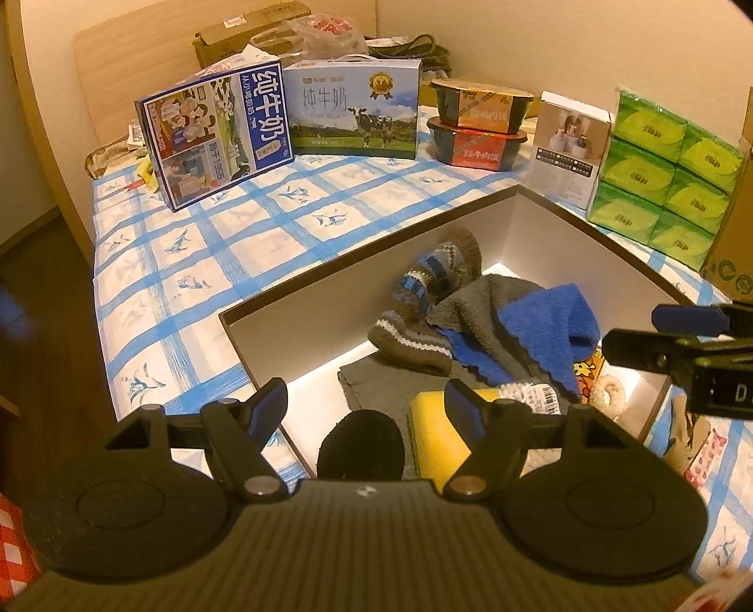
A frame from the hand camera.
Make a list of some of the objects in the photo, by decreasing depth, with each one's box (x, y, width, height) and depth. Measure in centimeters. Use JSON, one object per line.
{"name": "clear plastic bag", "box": [284, 14, 84, 46], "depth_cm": 87.4}
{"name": "brown cardboard box", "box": [193, 1, 118, 67], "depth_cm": 86.0}
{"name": "instant food bowl", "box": [427, 117, 101, 54], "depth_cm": 63.6}
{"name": "instant food bowl", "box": [432, 79, 102, 57], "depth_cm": 57.2}
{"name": "blue milk carton box", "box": [136, 59, 157, 152], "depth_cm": 53.5}
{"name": "white product box", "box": [528, 92, 83, 117], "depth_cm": 49.2}
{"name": "green tissue pack", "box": [586, 181, 76, 63], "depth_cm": 47.0}
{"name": "green tissue pack", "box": [601, 137, 74, 69], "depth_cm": 42.2}
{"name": "blue gray cloth", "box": [427, 274, 173, 132], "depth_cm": 29.7}
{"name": "beige hair tie", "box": [589, 375, 37, 45], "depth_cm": 28.2}
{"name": "black round object", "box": [317, 410, 88, 71], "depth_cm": 25.3}
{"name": "yellow sponge", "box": [409, 389, 90, 102], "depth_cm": 22.1}

